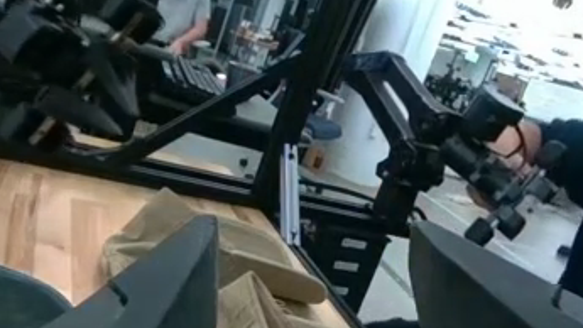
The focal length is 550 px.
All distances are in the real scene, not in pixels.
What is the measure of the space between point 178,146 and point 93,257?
0.293m

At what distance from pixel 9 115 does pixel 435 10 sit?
3.275 metres

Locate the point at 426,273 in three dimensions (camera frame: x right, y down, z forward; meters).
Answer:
(0.023, 0.019, 0.097)

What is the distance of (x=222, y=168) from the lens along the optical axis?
772 mm

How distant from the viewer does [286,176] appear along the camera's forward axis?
2.391 feet

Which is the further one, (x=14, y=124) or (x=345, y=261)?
(x=345, y=261)

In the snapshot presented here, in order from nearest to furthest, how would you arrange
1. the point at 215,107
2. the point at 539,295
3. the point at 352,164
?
the point at 539,295
the point at 215,107
the point at 352,164

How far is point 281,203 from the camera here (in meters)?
0.711

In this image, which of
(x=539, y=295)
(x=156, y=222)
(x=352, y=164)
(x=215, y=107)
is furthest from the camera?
(x=352, y=164)

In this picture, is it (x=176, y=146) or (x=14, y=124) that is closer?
(x=14, y=124)

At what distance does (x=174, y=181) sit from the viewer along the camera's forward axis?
0.690 m

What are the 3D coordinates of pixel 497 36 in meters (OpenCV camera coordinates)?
(1.379, -0.857, 3.687)

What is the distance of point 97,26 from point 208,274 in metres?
0.483

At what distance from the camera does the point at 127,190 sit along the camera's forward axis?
634mm

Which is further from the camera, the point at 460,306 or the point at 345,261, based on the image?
the point at 345,261

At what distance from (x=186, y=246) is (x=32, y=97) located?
52.8cm

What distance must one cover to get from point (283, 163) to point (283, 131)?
45 mm

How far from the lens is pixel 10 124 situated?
0.608 metres

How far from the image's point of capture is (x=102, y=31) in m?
0.518

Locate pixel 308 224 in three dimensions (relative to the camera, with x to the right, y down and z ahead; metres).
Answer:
(0.023, 0.086, 0.794)

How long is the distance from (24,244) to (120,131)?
131 millimetres

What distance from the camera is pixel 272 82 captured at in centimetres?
74.3

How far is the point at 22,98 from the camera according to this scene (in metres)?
0.564
